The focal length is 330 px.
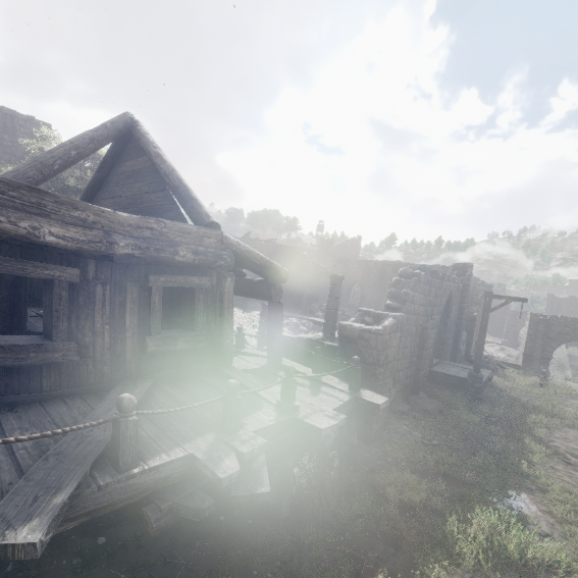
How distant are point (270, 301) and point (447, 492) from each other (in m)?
5.96

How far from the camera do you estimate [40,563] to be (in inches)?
166

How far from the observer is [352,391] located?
7439 mm

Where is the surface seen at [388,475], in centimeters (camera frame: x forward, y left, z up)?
(753, -234, -438)

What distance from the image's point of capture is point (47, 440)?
12.3 feet

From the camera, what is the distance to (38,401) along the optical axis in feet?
15.2

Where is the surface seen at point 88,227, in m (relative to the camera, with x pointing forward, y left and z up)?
(5.05, 3.10, 0.94)

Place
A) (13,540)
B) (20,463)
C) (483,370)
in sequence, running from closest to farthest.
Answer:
(13,540) → (20,463) → (483,370)

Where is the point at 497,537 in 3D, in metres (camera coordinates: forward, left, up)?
(5.16, -3.37, -4.01)

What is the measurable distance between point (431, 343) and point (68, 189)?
67.7ft

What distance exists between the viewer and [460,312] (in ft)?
67.1

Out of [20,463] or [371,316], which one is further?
[371,316]

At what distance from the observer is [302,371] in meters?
8.36

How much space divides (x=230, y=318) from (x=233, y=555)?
4168mm

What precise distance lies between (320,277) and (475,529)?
39.0 metres

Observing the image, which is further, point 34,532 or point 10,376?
point 10,376

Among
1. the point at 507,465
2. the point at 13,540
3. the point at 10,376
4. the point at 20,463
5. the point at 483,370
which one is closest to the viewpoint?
the point at 13,540

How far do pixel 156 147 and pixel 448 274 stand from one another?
13420mm

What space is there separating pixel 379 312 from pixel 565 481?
6081mm

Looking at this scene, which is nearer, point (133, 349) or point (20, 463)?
point (20, 463)

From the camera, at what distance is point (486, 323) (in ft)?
46.1

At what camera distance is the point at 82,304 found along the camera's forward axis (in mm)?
5097

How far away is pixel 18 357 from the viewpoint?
443 centimetres
